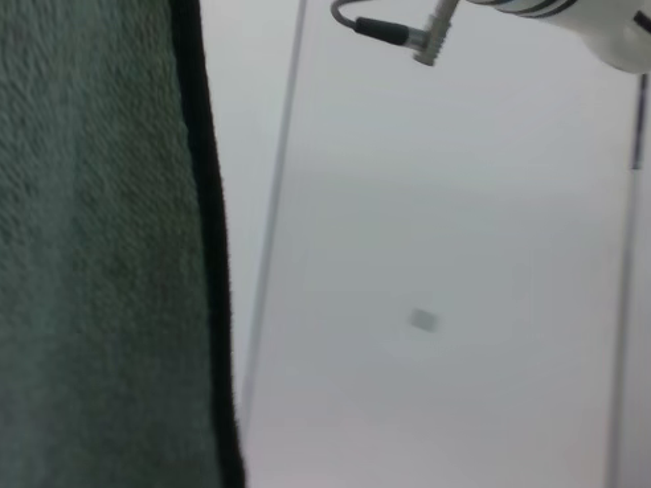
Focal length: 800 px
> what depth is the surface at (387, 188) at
87.9 cm.
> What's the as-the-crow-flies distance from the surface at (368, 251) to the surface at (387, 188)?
7.3 cm.
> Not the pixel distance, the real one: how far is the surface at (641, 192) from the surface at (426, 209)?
22.0 cm.
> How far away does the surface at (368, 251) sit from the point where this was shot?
87.2 cm.
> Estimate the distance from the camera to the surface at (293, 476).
84.7 cm.
